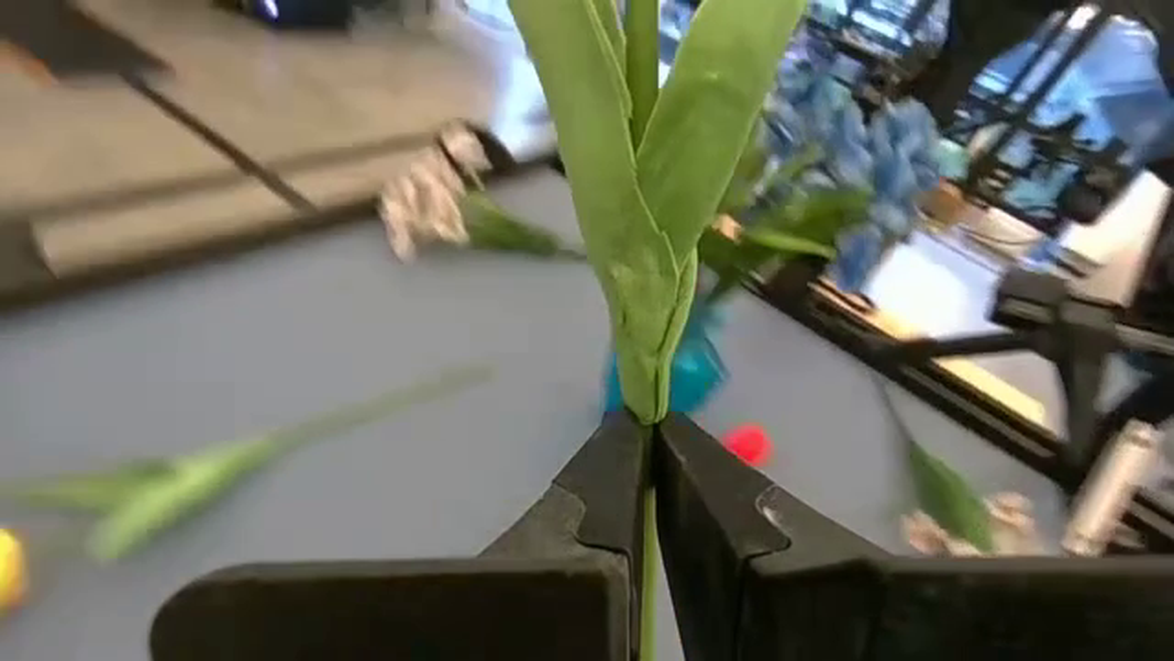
<question>What is the longest measurement of the broad green leaf near (x=951, y=504) (inches)?</question>
<answer>Roughly 4.2 inches</answer>
